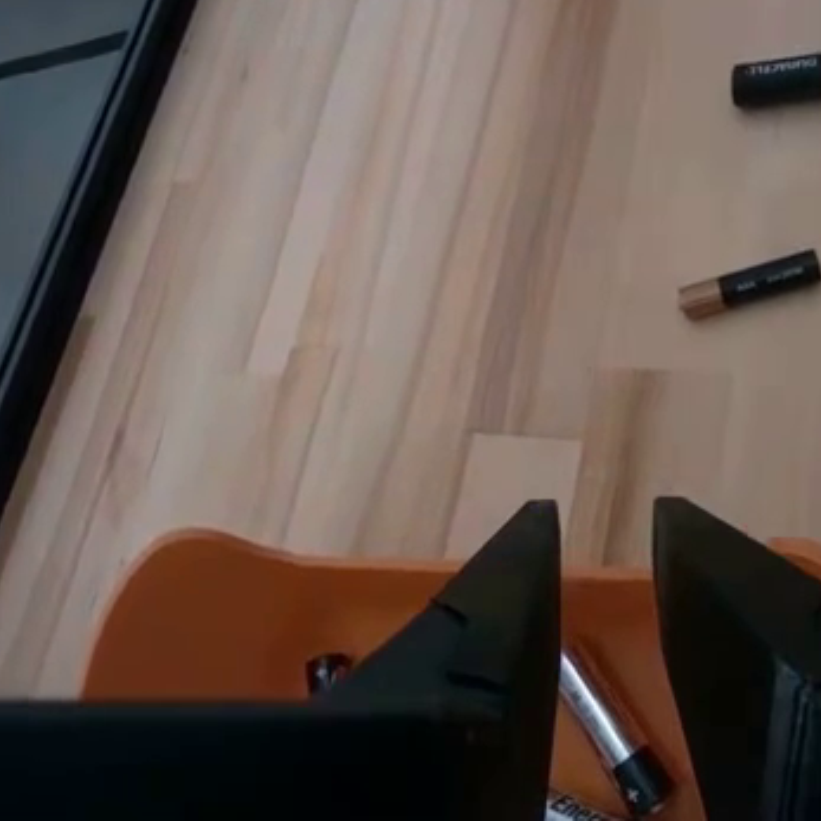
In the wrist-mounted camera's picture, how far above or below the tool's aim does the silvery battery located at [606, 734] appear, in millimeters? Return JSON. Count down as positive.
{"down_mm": 94}
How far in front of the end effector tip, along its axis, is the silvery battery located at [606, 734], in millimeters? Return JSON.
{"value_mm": 61}
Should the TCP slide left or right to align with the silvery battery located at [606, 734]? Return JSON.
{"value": "right"}
